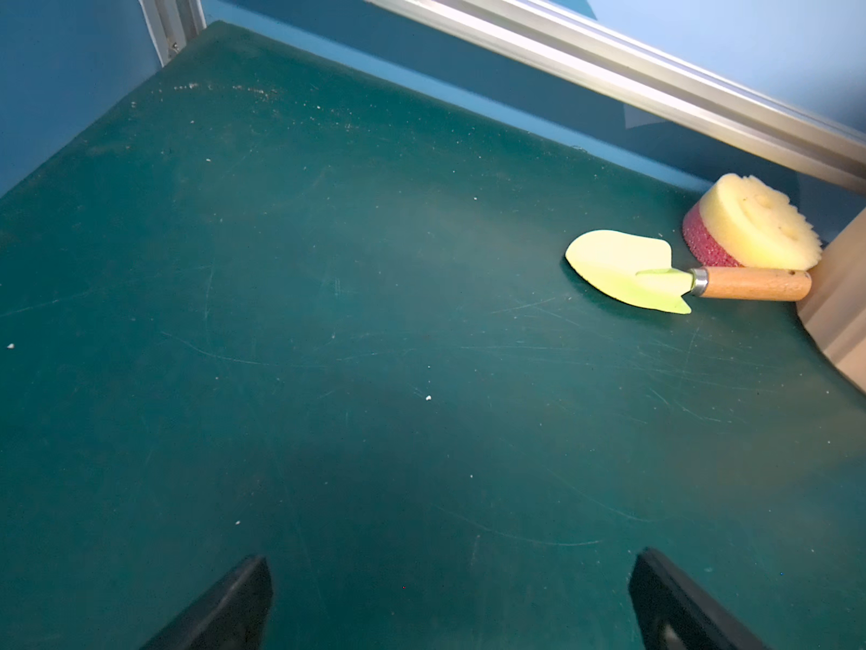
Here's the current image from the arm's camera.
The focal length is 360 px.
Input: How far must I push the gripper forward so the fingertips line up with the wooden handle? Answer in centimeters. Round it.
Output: 20 cm forward.
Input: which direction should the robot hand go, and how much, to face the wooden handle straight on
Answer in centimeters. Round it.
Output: Needs 22 cm right and 1 cm up to point at the wooden handle.
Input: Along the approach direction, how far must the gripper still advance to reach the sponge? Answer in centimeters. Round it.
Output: Looks like 23 cm.
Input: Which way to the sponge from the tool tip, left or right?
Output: My answer: right.
